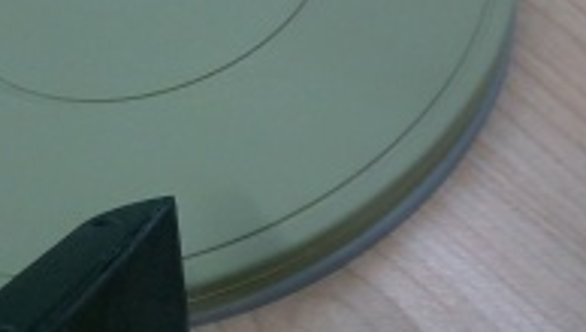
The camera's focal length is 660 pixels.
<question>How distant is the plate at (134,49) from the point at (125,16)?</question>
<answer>about 9 millimetres</answer>
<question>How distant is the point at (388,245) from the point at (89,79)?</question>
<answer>about 69 millimetres</answer>
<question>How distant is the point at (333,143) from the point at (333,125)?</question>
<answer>about 4 millimetres</answer>
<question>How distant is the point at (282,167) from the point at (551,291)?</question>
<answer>about 54 millimetres</answer>
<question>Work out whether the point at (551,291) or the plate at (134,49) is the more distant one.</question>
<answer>the plate at (134,49)</answer>
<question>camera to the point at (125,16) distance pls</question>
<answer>about 147 millimetres</answer>
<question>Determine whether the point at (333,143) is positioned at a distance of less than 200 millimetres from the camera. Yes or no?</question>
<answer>yes</answer>
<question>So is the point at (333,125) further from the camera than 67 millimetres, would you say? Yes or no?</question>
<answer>yes</answer>
